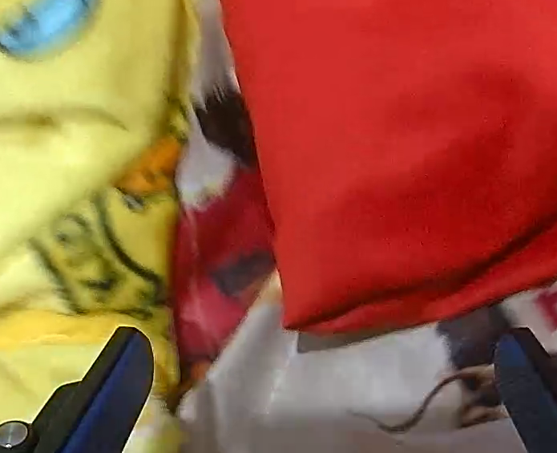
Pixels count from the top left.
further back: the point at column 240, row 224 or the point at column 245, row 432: The point at column 240, row 224.
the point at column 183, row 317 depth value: 18.5 cm.
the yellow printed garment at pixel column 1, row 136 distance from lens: 17.6 cm.
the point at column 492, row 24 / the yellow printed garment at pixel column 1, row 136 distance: 19.8 cm.
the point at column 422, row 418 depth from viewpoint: 15.5 cm.
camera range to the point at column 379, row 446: 15.2 cm.
